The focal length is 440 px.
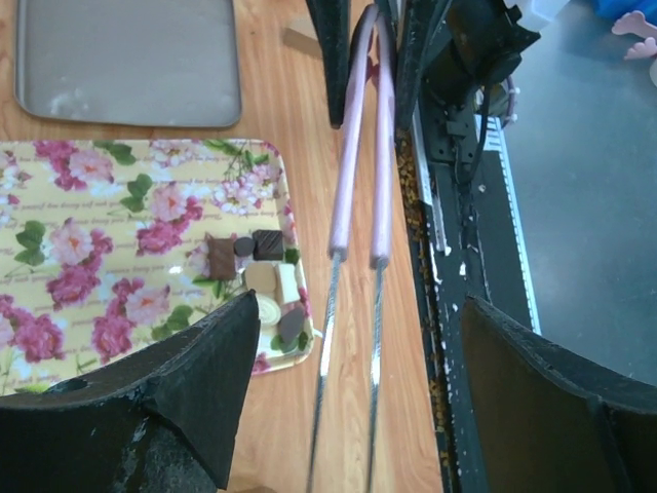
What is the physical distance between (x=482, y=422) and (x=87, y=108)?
41.8 cm

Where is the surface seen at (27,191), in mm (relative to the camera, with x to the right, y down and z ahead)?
(-239, -44, 370)

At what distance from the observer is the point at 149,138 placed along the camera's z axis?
1.364 feet

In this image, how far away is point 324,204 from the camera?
45.0cm

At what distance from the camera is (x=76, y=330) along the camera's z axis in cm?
35.2

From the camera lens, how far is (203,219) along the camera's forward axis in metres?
0.41

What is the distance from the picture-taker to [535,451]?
8.4 centimetres

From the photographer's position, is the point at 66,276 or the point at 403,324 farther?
the point at 403,324

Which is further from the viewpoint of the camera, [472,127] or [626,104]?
[626,104]

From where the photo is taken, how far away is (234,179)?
42.6 centimetres

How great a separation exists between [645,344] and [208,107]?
1.910 ft

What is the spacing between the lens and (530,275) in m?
0.50

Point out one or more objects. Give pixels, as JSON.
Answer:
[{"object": "metal prongs", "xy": [325, 362]}]

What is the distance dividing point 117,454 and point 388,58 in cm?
13.9

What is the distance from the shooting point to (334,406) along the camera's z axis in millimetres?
396

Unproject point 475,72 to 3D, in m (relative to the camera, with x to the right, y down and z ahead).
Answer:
(0.153, -0.181, 0.451)

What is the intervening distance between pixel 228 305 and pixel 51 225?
1.009 ft
